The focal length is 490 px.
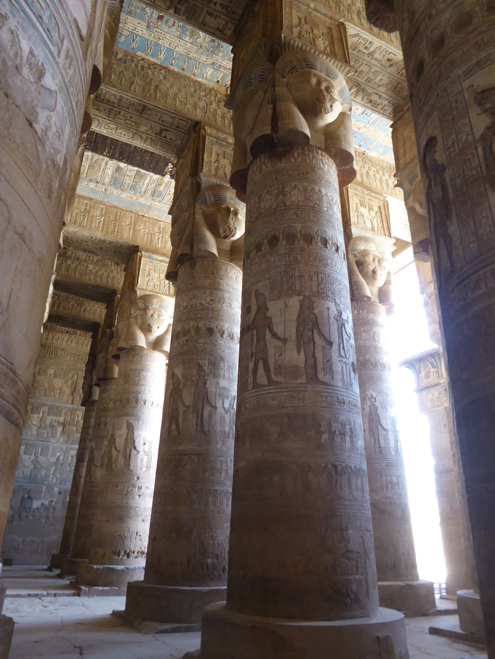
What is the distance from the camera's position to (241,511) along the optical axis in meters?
3.42

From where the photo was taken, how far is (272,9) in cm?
580

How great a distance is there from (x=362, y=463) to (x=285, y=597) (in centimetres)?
108

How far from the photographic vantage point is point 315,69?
16.8 ft

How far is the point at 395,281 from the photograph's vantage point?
8.22m

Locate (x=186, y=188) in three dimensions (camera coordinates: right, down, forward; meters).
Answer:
(-0.93, -2.16, 7.41)

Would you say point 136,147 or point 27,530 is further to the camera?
point 27,530

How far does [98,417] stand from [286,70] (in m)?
8.34

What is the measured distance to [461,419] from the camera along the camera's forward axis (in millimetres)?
2174

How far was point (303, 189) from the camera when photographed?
14.6 feet

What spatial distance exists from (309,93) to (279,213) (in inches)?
63.0

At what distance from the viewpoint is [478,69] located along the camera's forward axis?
2549mm

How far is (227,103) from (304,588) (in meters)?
5.51

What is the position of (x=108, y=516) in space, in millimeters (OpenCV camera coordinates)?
(-2380, 3203, 8289)

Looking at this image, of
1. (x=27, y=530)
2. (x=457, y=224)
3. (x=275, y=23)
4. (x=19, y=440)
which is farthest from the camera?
(x=27, y=530)

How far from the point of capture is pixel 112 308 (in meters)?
12.3

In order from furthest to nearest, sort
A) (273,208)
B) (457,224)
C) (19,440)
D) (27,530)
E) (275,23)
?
1. (27,530)
2. (275,23)
3. (273,208)
4. (457,224)
5. (19,440)

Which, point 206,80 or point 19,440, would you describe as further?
point 206,80

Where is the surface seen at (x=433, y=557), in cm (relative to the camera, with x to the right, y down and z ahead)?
(746, 913, 1944)

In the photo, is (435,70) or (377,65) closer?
(435,70)

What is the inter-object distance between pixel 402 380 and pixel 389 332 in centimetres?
1041

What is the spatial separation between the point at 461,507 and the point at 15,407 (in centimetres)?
456

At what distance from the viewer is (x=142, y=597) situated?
5062 millimetres
